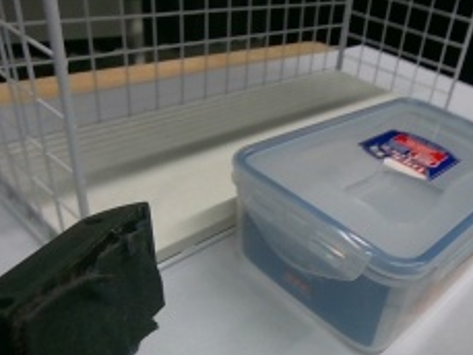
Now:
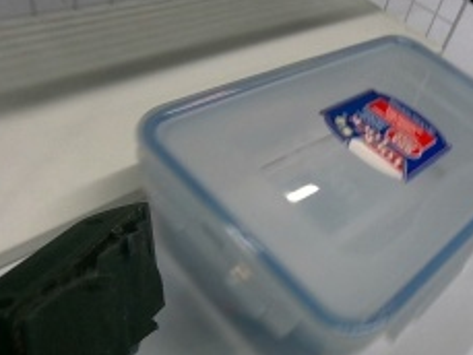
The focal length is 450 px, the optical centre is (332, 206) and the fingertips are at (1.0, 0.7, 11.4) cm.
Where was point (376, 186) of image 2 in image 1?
[408, 184]
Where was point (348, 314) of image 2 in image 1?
[401, 256]
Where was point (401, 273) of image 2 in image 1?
[437, 233]
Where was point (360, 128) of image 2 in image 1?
[389, 152]
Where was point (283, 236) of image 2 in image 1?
[347, 213]
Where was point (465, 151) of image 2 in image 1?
[472, 163]
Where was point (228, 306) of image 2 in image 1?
[302, 290]
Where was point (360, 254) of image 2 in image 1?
[405, 223]
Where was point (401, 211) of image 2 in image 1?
[430, 198]
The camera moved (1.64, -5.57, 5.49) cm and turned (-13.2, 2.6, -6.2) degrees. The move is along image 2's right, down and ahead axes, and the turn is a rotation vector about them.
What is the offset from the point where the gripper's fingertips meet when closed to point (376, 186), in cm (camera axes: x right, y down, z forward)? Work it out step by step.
In image 1: (408, 184)
Lens distortion: small
Without the rotation = (408, 184) rotated by (13.2, -2.6, 6.2) degrees = (397, 85)
Parallax in y = 85 - 186 = -101 px
Pixels from centre = 85 - 206 = -121 px
Depth = (focal length * move down - pixels from centre * move ahead) / parallax = (450 * (-5.57) - (-121) * 5.49) / (-101) = (-2506.5 - (-664.29)) / (-101) = -1842.21 / (-101) = 18.2 cm
Right of the camera = (x - centre x) * depth / focal length = (376 - 332) * 18.2 / 450 = 1.8 cm
Down from the camera = (y - centre y) * depth / focal length = (186 - 206) * 18.2 / 450 = -0.8 cm
Offset = (right, down, depth) - fingertips = (1.8, -0.8, 18.2) - (1.0, 0.7, 11.4) = (0.8, -1.5, 6.8) cm
Would closing now pinch that exact spot? no
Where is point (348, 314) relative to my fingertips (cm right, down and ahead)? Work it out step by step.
In image 1: (401, 256)
Lens distortion: small
Without the rotation = (401, 256) rotated by (13.2, -2.6, 6.2) degrees = (380, 158)
Parallax in y = 158 - 314 = -156 px
Pixels from centre = 158 - 206 = -48 px
Depth = (focal length * move down - pixels from centre * move ahead) / parallax = (450 * (-5.57) - (-48) * 5.49) / (-156) = (-2506.5 - (-263.52)) / (-156) = -2242.98 / (-156) = 14.4 cm
Right of the camera = (x - centre x) * depth / focal length = (348 - 332) * 14.4 / 450 = 0.5 cm
Down from the camera = (y - centre y) * depth / focal length = (314 - 206) * 14.4 / 450 = 3.5 cm
Offset = (right, down, depth) - fingertips = (0.5, 3.5, 14.4) - (1.0, 0.7, 11.4) = (-0.5, 2.8, 3.0) cm
Would closing now pinch that exact spot? no
